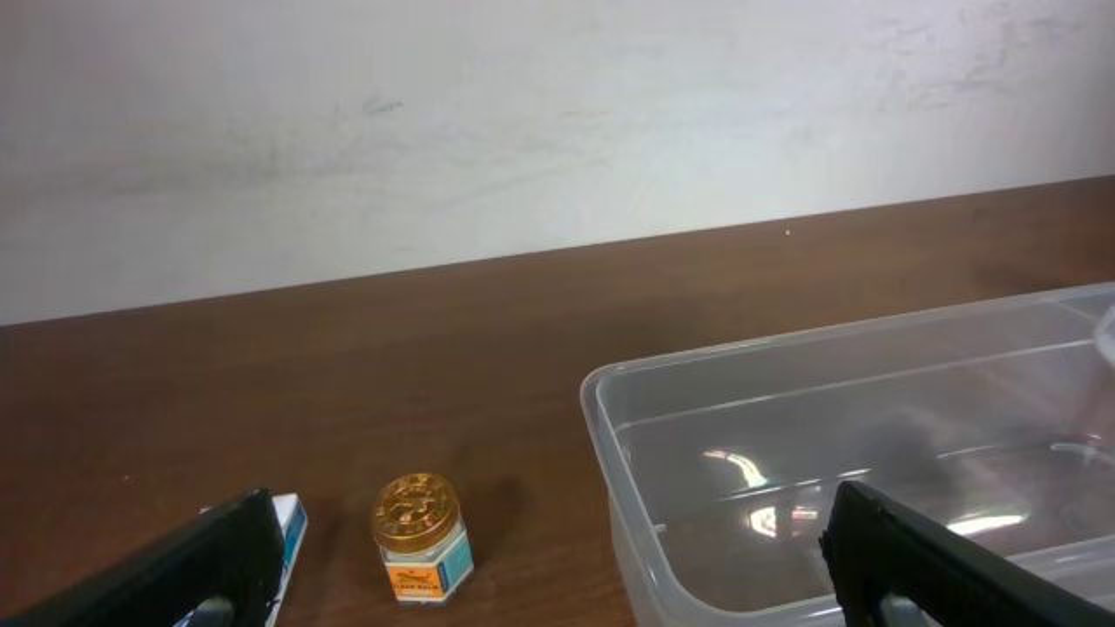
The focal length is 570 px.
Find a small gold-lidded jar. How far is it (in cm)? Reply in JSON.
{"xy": [420, 532], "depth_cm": 24.6}
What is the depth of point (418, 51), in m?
0.521
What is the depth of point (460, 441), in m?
0.369
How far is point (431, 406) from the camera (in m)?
0.403
